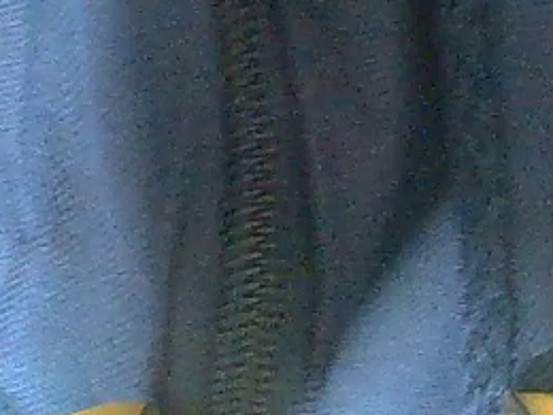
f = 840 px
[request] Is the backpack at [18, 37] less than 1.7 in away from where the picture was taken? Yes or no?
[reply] No.
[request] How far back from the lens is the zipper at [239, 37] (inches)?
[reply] Around 3.4 in.
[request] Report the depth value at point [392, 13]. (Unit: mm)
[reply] The camera is 89 mm from point [392, 13].
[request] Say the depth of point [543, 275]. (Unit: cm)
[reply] That's 9.4 cm.
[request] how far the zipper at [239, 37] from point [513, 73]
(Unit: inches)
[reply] Looks like 1.1 in.
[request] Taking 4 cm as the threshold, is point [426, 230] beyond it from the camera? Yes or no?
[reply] Yes.
